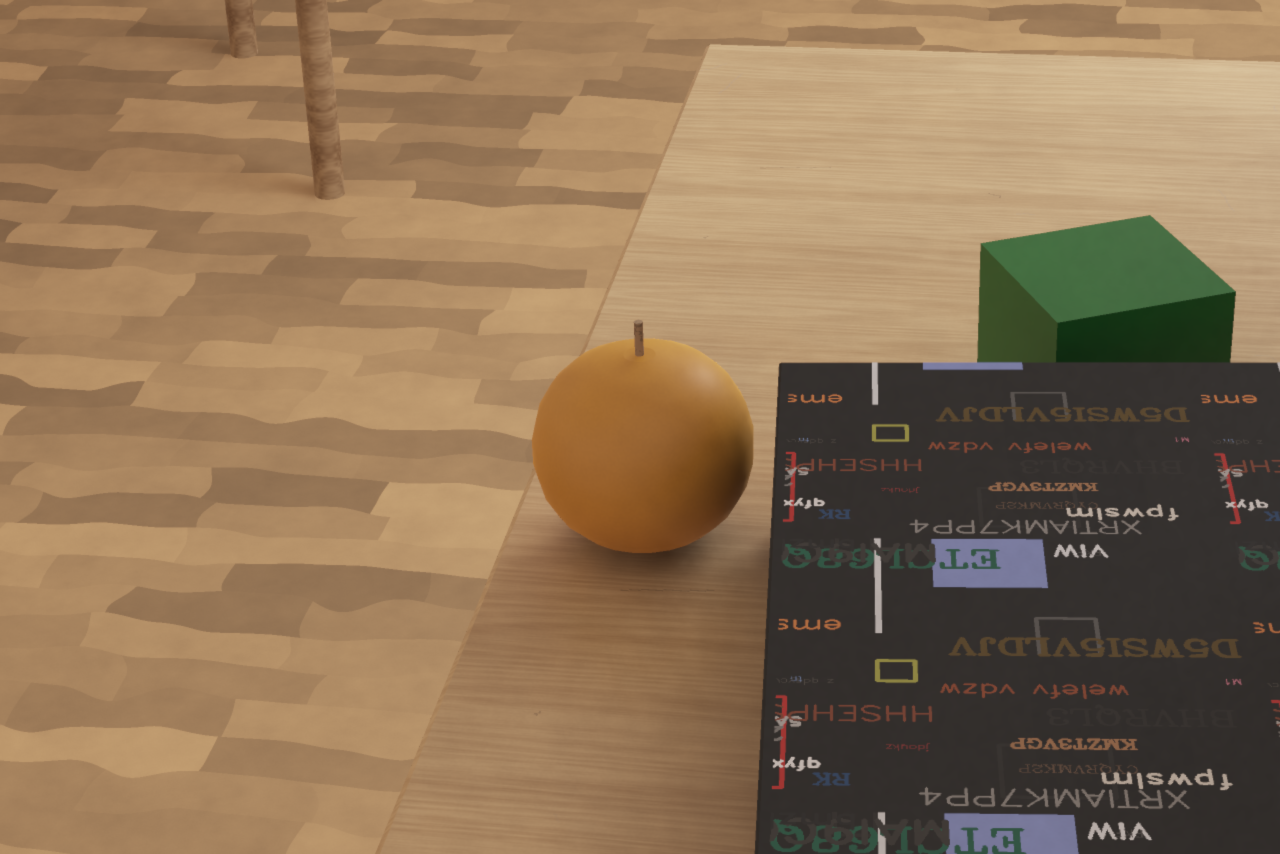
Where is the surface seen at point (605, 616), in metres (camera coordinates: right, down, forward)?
(-0.009, 0.052, 0.746)

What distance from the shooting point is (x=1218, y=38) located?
277.0cm

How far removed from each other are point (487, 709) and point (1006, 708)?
15.8 centimetres

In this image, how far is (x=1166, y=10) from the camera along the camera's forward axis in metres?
2.84

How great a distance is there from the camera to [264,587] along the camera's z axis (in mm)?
1929

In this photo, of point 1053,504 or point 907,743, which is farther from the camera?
point 1053,504

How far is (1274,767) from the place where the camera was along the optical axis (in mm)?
587

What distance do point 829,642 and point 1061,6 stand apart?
2317 mm

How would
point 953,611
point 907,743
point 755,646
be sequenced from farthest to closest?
1. point 755,646
2. point 953,611
3. point 907,743

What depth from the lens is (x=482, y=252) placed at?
7.852 ft

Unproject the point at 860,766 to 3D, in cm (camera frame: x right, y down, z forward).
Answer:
(4.8, 7.4, 59.3)

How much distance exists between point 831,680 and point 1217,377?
17.8 cm

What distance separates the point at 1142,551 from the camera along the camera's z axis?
2.180 feet

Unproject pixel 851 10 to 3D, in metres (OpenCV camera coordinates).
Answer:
(0.222, -0.438, 2.875)

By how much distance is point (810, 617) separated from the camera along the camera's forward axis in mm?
644

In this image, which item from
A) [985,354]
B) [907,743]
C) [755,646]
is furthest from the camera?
[985,354]

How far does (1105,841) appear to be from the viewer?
0.57m

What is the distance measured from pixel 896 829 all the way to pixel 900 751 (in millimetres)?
28

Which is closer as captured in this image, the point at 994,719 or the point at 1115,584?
the point at 994,719

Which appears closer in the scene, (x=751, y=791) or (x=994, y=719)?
(x=994, y=719)

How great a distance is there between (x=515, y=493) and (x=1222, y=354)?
4.164 feet

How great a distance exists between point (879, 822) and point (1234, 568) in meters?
0.13

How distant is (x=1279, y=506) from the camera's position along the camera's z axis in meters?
0.68
